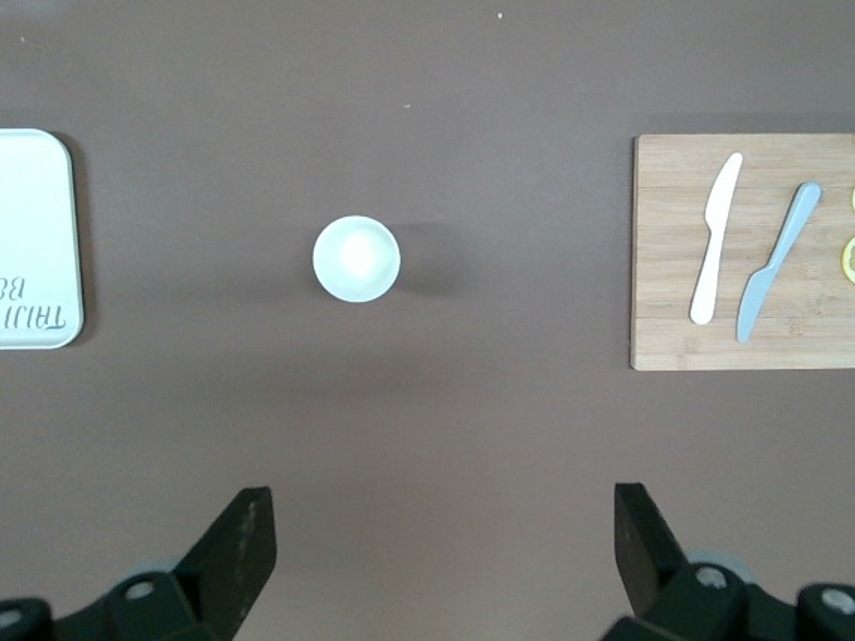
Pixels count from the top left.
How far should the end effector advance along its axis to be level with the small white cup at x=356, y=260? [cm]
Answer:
35.3 cm
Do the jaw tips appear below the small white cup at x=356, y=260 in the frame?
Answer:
yes
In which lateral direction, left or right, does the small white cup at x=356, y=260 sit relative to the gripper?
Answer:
left
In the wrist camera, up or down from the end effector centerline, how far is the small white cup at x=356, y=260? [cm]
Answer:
up: 4.0 cm
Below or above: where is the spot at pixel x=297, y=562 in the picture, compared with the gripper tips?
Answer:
below
